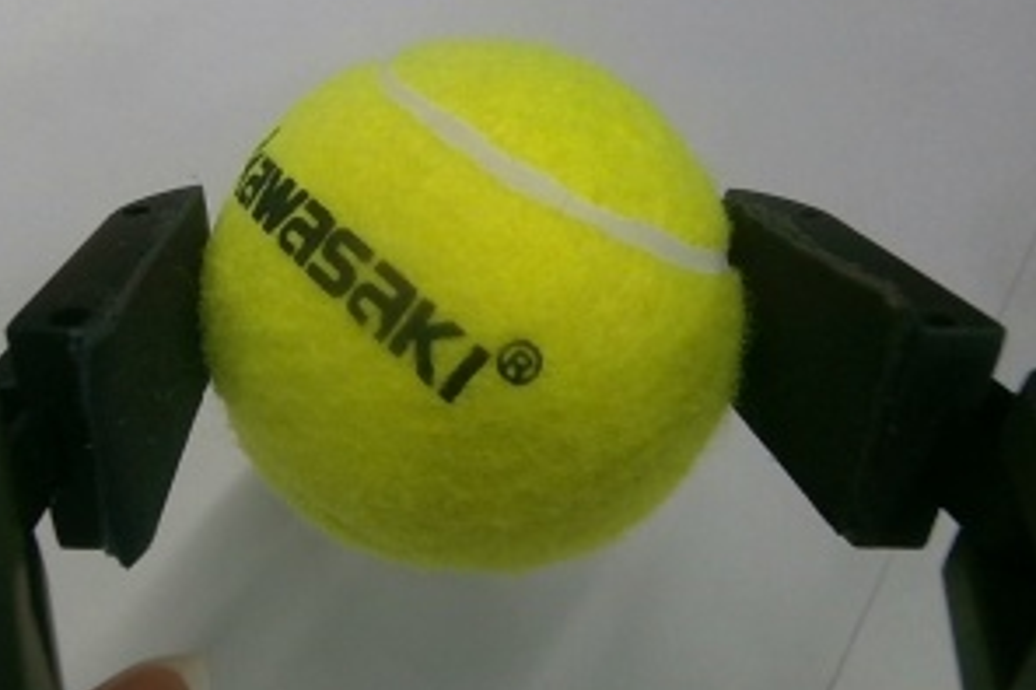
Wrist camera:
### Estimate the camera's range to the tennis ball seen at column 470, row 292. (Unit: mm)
It's roughly 82 millimetres from the lens.

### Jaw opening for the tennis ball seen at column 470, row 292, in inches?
Something like 2.7 inches.

